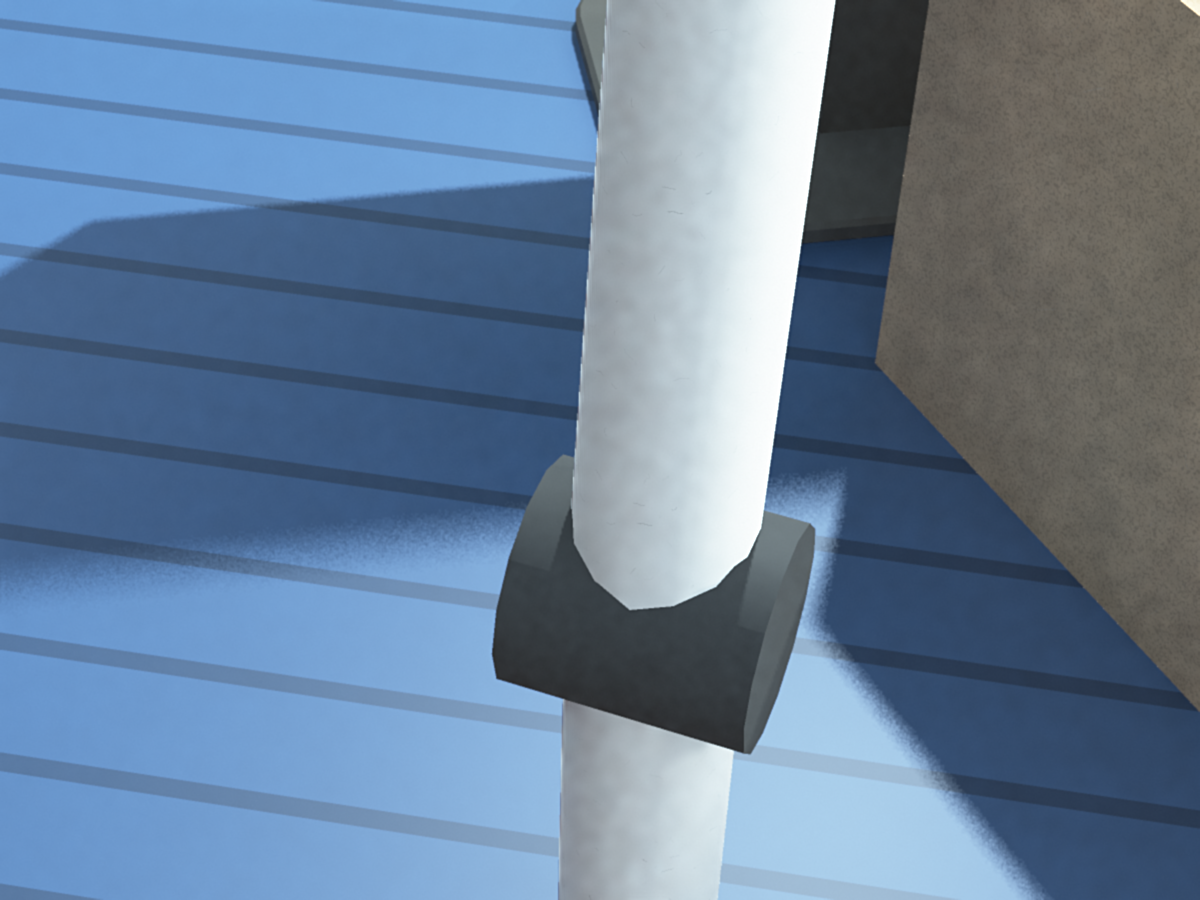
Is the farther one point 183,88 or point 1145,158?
point 183,88

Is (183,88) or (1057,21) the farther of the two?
(183,88)

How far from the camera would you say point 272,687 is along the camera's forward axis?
0.742 meters

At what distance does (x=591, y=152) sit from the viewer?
93.3cm

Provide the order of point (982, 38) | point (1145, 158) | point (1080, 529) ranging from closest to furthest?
point (1145, 158), point (982, 38), point (1080, 529)

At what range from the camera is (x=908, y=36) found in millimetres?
902

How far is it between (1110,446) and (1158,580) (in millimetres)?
45

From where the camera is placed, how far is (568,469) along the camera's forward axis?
513mm

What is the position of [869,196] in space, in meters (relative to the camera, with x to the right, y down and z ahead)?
(0.103, -0.097, 0.902)

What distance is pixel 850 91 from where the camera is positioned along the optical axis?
0.916 meters

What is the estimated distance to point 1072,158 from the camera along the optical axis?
27.63 inches

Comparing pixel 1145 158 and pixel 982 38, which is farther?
pixel 982 38

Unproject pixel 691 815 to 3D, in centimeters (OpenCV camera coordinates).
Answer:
(2.1, 8.4, 54.5)

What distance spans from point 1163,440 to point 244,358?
32.7cm

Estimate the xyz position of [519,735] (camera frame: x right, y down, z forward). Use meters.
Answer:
(-0.025, 0.088, 0.731)

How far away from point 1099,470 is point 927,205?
4.20 inches

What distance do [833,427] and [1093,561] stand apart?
10.8 centimetres

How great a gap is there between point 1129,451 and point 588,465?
29.8cm

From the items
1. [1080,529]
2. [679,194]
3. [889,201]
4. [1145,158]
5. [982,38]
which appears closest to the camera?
[679,194]

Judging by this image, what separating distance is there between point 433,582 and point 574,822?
22.5 cm

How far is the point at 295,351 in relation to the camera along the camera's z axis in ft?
2.785

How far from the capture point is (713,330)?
1.461 ft

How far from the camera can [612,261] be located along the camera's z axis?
44.5cm
